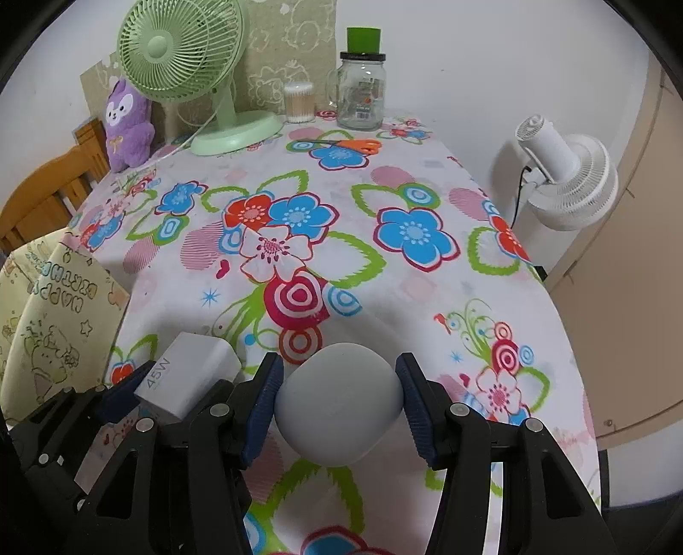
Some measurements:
Query: i need the depth for the pale pebble-shaped case at pixel (340,404)
A) 160 mm B) 440 mm C) 97 mm D) 266 mm
Result: C
Query: Depth estimate for pixel (529,317), please.
A) 360 mm B) 46 mm C) 182 mm D) 92 mm
Result: C
Query: What is the distance between pixel (449,227) and pixel (529,317), measured point to point?
A) 117 mm B) 51 mm C) 176 mm D) 77 mm
Result: A
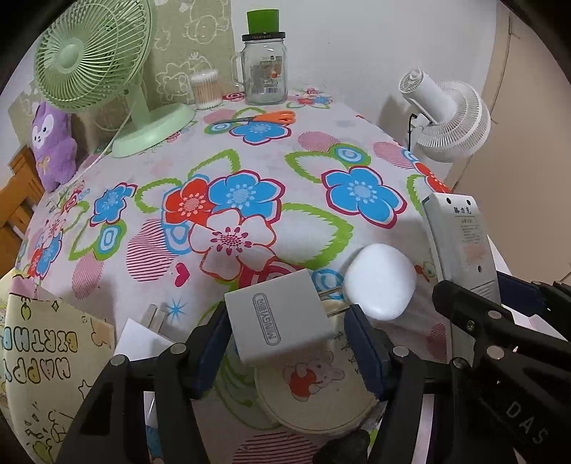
Query: i need the depth for the white charger at pixel (282,321)
A) 96 mm B) 249 mm C) 401 mm D) 155 mm
Result: A
Query: Depth estimate for pixel (200,155), please.
A) 150 mm B) 239 mm
Result: B
Query: What is the distance between the white charger at pixel (282,321) and pixel (303,358), measured point to point?
A) 34 mm B) 23 mm
Result: A
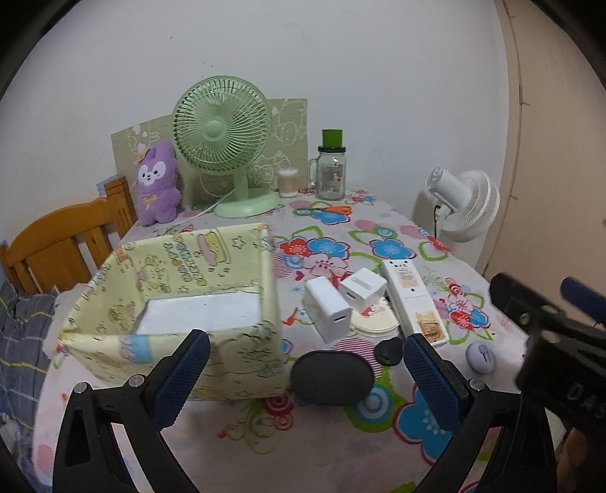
Query: i need the depth for the yellow fabric box at pixel (171,288)
A) 267 mm B) 1115 mm C) 546 mm D) 131 mm
Result: A
Query: Depth estimate for pixel (387,198), please.
A) 1185 mm B) 800 mm C) 540 mm D) 364 mm
Result: B
Query: What is the distance between the yellow fabric box at pixel (171,288) and the dark oval case at pixel (332,377), measured point to point?
A) 225 mm B) 88 mm C) 141 mm
Result: A
